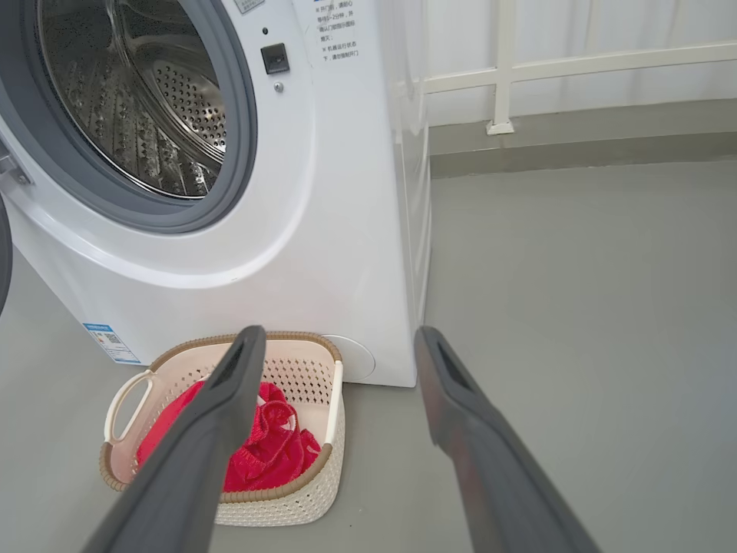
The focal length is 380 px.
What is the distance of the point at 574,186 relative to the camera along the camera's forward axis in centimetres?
88.4

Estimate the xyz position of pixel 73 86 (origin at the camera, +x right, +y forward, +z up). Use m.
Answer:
(-0.448, 0.515, 0.291)

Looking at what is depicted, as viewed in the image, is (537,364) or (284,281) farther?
(537,364)

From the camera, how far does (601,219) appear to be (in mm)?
785

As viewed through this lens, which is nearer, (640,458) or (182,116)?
(640,458)

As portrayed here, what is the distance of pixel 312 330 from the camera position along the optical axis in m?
0.497

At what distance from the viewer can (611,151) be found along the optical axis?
0.917 meters

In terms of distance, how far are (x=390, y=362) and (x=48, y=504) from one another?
1.751 feet

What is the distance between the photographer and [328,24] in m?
0.269

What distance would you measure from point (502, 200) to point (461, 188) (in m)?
0.111

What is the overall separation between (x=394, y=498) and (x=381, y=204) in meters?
0.340

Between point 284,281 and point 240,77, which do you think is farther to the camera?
point 284,281

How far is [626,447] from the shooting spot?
18.05 inches

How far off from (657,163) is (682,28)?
0.315m

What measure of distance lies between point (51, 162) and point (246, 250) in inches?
10.40

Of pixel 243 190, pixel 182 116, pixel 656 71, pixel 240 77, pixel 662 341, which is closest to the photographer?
pixel 240 77

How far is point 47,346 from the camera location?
0.709m

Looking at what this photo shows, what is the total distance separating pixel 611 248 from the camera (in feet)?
2.360

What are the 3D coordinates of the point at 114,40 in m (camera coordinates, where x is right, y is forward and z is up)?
(-0.421, 0.568, 0.394)

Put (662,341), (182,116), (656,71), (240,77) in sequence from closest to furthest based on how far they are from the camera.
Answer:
(240,77), (662,341), (182,116), (656,71)

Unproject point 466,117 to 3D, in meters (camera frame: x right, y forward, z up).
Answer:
(0.277, 1.103, 0.453)

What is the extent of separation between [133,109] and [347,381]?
58.6 cm

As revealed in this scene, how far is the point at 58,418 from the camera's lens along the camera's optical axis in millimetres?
583
